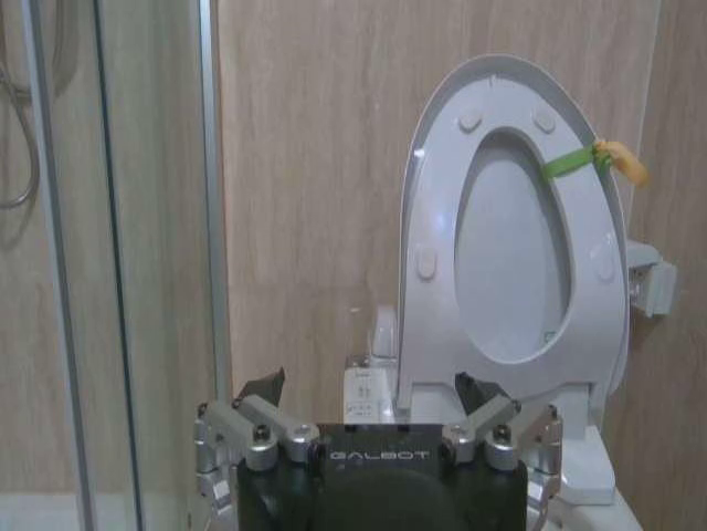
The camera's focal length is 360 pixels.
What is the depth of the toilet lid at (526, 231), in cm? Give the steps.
Real span ≈ 37.1 cm
Opposite edges: (401, 231), (622, 231)
Apparent span = 622 - 401 = 221 px
Depth = focal length × real span / apparent span = 360 × 37.1 / 221 = 60.4 cm
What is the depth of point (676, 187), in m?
0.82
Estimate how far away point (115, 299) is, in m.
0.56
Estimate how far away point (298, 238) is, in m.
0.92
